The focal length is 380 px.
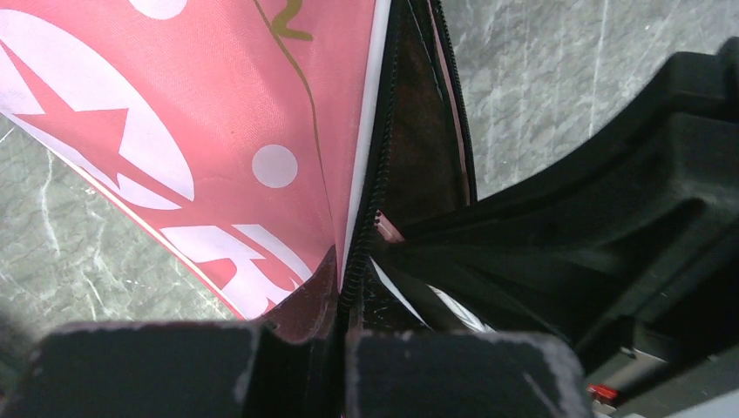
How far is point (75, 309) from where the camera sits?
0.841 ft

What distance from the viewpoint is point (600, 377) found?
11.1 cm

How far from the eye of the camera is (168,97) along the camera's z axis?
22.4 centimetres

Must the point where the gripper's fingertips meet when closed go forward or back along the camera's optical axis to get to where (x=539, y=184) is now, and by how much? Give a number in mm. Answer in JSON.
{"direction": "back", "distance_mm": 27}

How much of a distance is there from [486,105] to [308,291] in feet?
0.836

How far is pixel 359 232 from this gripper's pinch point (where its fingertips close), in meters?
0.048

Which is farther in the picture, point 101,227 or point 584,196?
point 101,227

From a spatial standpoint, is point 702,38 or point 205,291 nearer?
point 205,291

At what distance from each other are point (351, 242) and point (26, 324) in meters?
0.277

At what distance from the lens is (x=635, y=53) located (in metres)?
0.329

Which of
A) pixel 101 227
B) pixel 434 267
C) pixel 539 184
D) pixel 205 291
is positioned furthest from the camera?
pixel 205 291

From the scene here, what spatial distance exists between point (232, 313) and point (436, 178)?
0.668 feet

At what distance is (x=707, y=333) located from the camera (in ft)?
0.306

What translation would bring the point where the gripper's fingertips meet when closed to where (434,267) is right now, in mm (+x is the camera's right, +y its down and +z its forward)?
(33, 6, 6)

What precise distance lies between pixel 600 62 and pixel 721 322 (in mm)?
300

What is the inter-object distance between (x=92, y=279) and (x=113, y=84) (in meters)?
0.132

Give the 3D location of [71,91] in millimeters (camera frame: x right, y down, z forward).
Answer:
(-173, -70, 216)

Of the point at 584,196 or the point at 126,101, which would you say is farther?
the point at 126,101

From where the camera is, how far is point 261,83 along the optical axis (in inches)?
8.49

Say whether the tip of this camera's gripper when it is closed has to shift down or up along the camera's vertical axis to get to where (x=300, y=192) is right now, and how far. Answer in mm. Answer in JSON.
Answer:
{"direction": "up", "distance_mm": 30}

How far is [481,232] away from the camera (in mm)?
131

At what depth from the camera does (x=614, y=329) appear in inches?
4.12

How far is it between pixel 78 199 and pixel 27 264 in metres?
0.054

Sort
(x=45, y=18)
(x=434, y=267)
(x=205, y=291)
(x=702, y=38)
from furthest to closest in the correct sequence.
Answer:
(x=702, y=38) → (x=205, y=291) → (x=45, y=18) → (x=434, y=267)

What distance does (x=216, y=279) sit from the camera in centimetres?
27.7

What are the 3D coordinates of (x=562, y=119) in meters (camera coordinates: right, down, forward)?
(0.169, -0.080, 0.326)

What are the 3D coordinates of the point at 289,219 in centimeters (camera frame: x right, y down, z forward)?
(-5.2, 0.6, 24.8)
